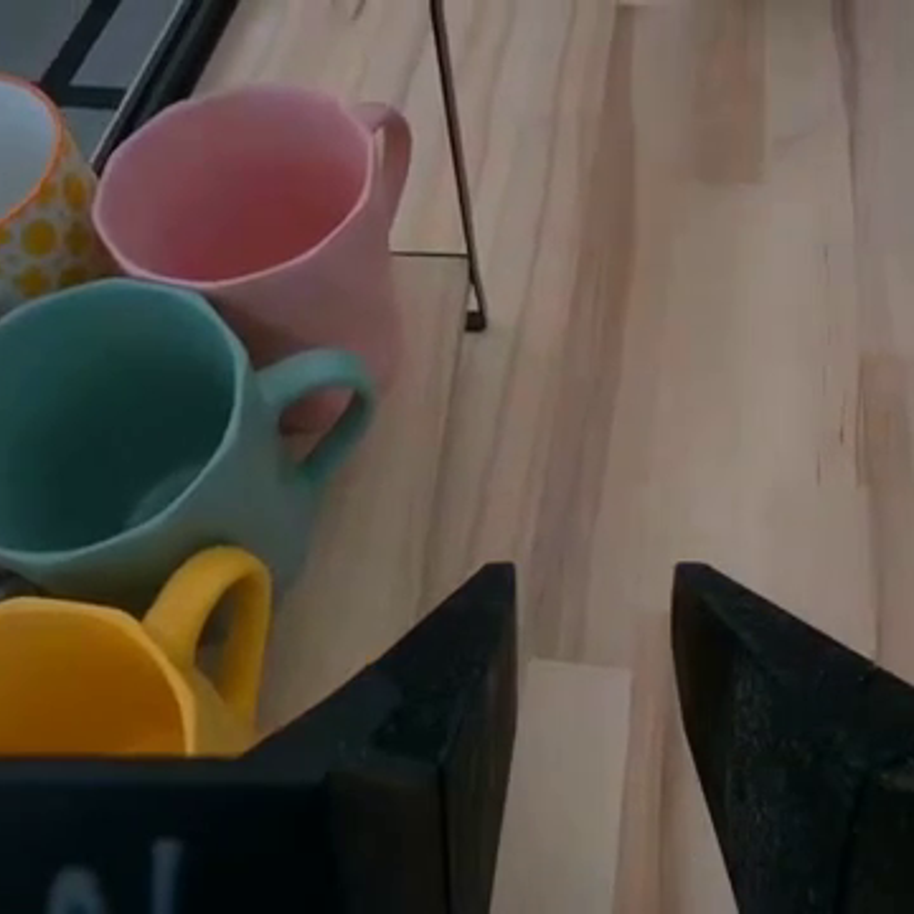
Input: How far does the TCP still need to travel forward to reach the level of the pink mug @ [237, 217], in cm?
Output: Around 20.5 centimetres to go.
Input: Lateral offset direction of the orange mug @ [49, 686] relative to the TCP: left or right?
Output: Left, no doubt.
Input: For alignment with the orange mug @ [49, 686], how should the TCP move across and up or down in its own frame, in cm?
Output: The gripper should go 13.6 centimetres left and 7.1 centimetres down.
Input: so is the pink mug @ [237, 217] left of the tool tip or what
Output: Yep
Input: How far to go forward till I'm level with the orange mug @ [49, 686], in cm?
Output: 8.3 centimetres more.
